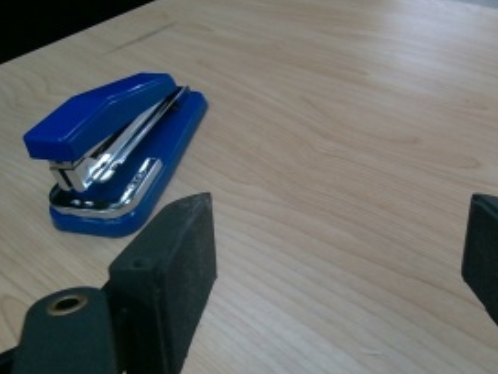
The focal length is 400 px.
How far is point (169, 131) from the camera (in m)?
0.267
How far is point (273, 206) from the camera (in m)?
0.232
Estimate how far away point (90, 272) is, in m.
0.206
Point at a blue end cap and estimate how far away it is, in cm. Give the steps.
Position in the image: (97, 112)
Endpoints: (84, 93), (113, 133)
Size in the image = sqrt((113 - 84)**2 + (133 - 93)**2) = 49 px
Physical size ~ 2.7 cm
Depth = focal length * physical size / size in the image = 400 * 2.7 / 49 = 22.0 cm
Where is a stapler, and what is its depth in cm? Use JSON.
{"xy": [110, 140], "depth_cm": 22.9}
